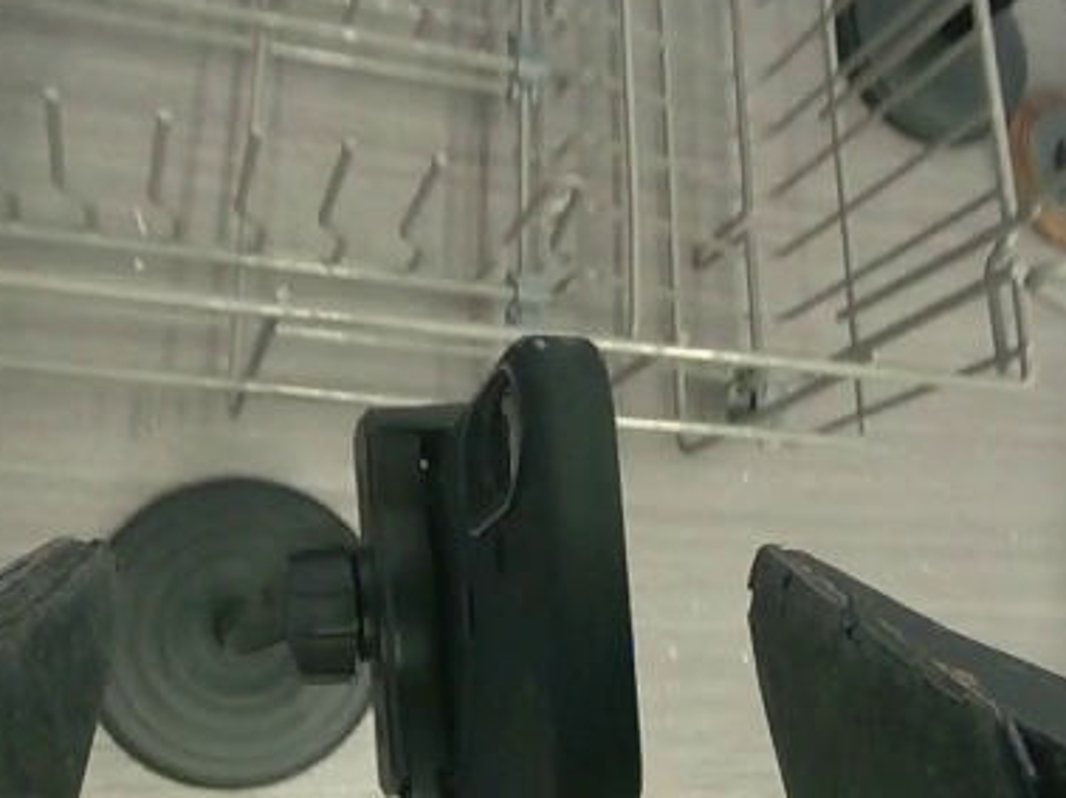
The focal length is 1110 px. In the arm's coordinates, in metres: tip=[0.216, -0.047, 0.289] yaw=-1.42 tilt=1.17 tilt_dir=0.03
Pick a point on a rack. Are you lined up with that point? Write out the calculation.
Rack: at (401, 54)
Going straight down, the gripper lands at: (332, 611)
Gap right in the image ≈ 0.060 m
Gap up in the image ≈ 0.261 m
Image right, in the arm's axes = (cos(yaw), sin(yaw)) = (cos(-1.42), sin(-1.42)) = (0.150, -0.989)
Image up, in the arm's axes = (-sin(yaw), cos(yaw)) = (0.989, 0.150)
Move = gap right × image right + gap up × image up = 0.060 × (0.150, -0.989) + 0.261 × (0.989, 0.150) = (0.267, -0.020) m
Goal = tip + move = (0.216, -0.047) + (0.267, -0.020) = (0.483, -0.067) m
Length of the move = √(0.267² + (-0.020)²) = 0.268 m
Lined up (within 0.02 m)? 0.268 ≥ 0.02, so no
